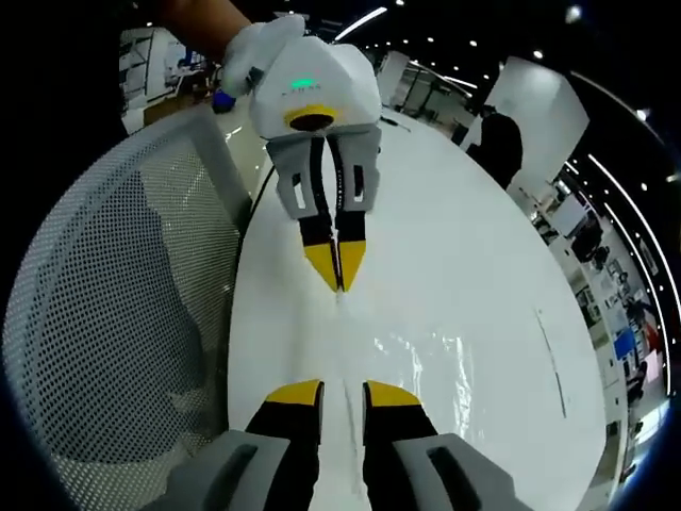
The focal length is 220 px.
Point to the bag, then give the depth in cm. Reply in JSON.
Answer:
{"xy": [447, 363], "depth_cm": 23.5}

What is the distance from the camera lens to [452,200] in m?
0.527

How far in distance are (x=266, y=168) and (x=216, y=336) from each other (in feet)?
0.985

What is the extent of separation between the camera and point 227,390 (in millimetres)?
158

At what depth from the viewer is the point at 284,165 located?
0.498 ft

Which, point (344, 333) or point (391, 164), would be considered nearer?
point (344, 333)

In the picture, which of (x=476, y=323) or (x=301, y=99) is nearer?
(x=301, y=99)

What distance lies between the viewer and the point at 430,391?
20.8 centimetres

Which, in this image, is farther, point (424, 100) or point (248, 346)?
point (424, 100)

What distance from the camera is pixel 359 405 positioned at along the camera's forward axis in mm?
183

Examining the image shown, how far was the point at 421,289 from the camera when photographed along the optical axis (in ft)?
0.963

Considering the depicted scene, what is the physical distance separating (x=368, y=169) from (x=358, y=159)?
11 millimetres

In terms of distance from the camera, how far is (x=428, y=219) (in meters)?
0.413

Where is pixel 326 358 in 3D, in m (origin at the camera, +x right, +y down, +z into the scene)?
(-0.013, 0.082, 0.202)

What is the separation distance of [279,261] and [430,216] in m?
0.322

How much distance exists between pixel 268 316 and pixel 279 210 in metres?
0.160

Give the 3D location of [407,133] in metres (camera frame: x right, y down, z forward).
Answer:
(0.311, -0.636, 0.872)

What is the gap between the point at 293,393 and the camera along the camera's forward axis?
85mm
